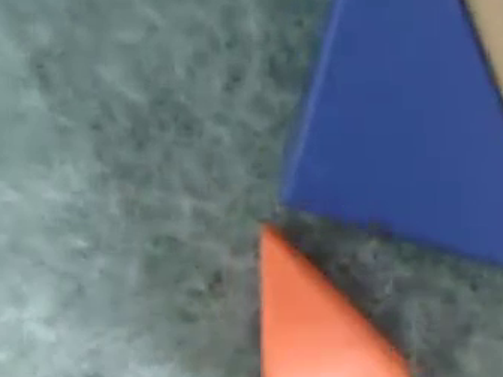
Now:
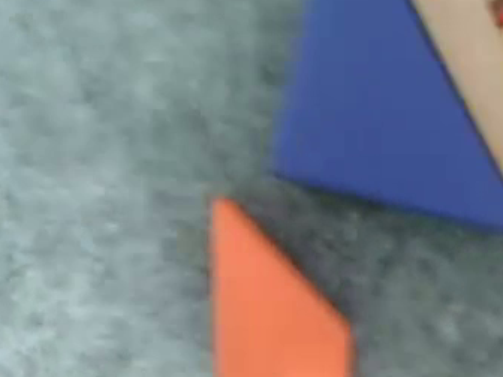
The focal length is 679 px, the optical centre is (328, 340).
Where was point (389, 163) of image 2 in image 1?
[425, 196]
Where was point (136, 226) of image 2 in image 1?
[109, 240]
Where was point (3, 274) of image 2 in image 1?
out of view
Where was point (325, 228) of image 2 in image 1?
[336, 250]
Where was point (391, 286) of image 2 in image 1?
[406, 314]
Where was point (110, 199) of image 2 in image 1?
[74, 208]
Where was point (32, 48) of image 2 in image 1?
out of view
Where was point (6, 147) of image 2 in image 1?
out of view
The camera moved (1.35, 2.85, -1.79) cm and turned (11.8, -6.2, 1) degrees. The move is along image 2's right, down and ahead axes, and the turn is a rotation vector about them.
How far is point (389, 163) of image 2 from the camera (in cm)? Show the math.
Same point in image 1: (425, 196)
Lens distortion: small
With the camera's turn undone = (425, 196) rotated by (-11.8, 6.2, -1) degrees = (497, 334)
Disparity in y = 334 − 163 = 171 px
Pixels from centre = 334 − 340 = -6 px
Depth = (focal length × move down − pixels from centre × move ahead) ÷ disparity = (679 × 2.85 − (-6) × (-1.79)) ÷ 171 = (1935.15 − 10.74) ÷ 171 = 1924.41 ÷ 171 = 11.3 cm
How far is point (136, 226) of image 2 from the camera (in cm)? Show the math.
Same point in image 1: (109, 240)
Lens distortion: small
With the camera's turn undone = (109, 240) rotated by (-11.8, 6.2, -1) degrees = (189, 385)
Disparity in y = 385 − 226 = 159 px
Pixels from centre = 385 − 340 = 45 px
Depth = (focal length × move down − pixels from centre × move ahead) ÷ disparity = (679 × 2.85 − 45 × (-1.79)) ÷ 159 = (1935.15 − (-80.55)) ÷ 159 = 2015.7 ÷ 159 = 12.7 cm
